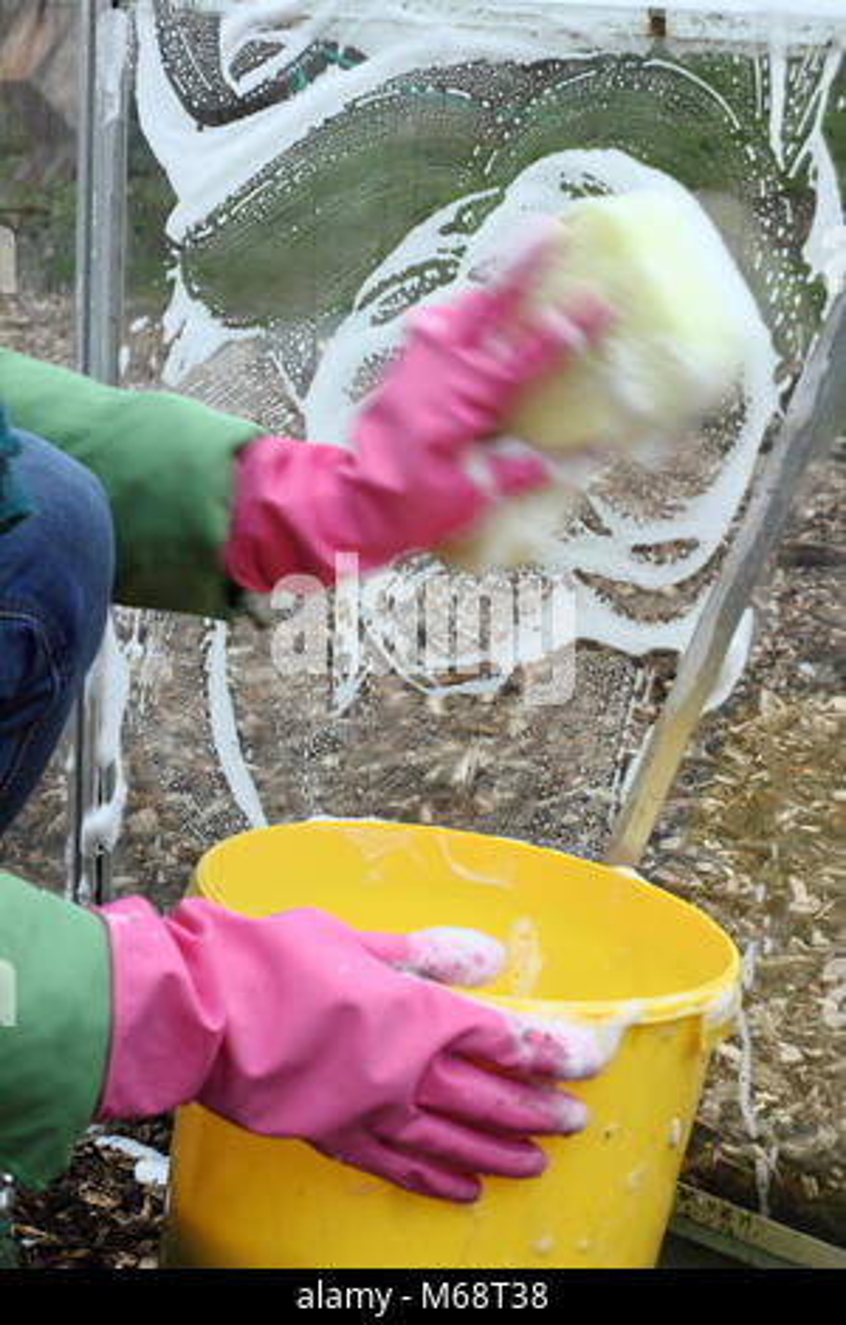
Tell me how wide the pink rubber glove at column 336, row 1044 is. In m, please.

0.11

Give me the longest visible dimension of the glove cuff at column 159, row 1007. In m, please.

0.10

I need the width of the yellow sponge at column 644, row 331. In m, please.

0.13

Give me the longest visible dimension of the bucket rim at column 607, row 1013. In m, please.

0.30

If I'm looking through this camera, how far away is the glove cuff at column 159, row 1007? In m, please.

1.42

